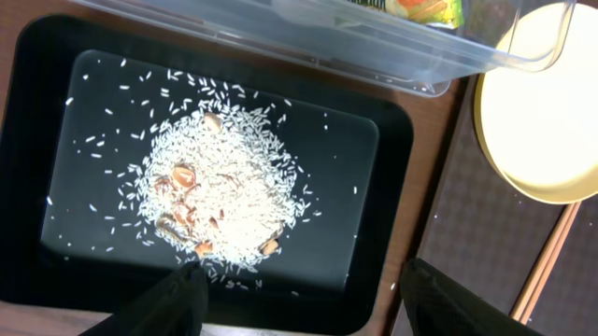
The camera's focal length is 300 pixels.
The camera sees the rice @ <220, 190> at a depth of 0.247 meters.
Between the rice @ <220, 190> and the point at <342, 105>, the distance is 0.124 meters.
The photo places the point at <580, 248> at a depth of 0.321 meters.
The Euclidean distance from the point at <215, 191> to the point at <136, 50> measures 0.120 meters.
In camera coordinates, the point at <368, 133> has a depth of 0.269 meters.
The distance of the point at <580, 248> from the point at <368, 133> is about 0.271 meters.
